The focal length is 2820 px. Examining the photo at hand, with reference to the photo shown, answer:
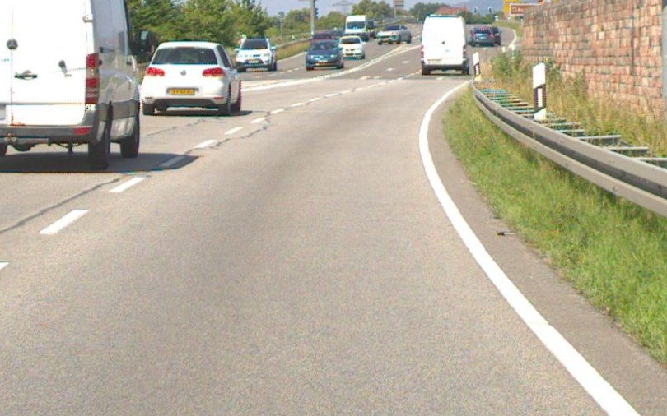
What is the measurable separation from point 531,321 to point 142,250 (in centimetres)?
555

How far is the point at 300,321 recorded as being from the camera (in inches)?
614

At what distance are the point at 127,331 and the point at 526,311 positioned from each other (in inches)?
100

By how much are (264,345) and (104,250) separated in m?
6.45

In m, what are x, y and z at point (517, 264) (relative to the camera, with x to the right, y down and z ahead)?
(1.27, 0.39, 19.55)

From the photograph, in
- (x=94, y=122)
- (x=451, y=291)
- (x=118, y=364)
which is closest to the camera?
(x=118, y=364)

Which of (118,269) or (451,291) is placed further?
(118,269)

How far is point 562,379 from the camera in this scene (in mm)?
12970

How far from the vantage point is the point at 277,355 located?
1402 cm

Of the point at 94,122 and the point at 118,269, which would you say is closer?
the point at 118,269

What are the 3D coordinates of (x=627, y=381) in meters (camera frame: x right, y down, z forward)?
(1.34, 0.79, 12.94)

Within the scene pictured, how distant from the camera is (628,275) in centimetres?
1761

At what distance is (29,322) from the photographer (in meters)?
15.3

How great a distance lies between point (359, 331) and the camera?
1510 cm

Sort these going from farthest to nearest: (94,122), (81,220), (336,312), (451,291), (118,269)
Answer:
1. (94,122)
2. (81,220)
3. (118,269)
4. (451,291)
5. (336,312)

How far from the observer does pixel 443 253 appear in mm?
20534

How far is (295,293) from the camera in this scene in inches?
681

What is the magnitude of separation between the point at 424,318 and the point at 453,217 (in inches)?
349

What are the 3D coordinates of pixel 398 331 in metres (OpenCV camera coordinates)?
(0.35, 0.65, 15.08)

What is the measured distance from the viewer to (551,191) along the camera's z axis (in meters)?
26.6

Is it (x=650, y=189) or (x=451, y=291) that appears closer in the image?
(x=451, y=291)

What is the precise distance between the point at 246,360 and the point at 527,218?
1076 centimetres

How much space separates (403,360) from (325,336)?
48.5 inches
